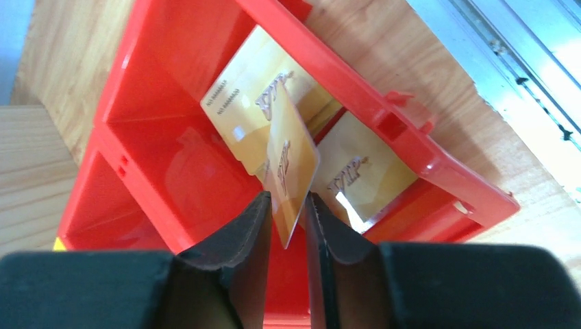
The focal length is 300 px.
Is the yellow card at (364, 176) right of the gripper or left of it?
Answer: right
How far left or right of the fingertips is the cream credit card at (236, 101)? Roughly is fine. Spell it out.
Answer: left: twenty-eight millimetres
